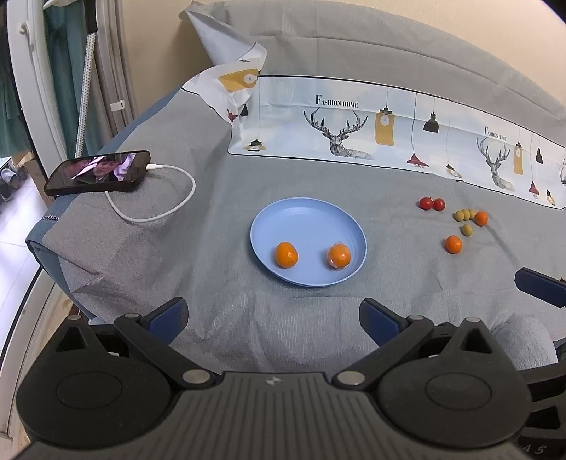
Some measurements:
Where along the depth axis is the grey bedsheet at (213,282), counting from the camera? 383mm.
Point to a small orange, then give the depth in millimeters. (480,218), 507mm
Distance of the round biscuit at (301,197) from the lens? No round biscuit in this image.
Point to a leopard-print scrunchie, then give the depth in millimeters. Not found.
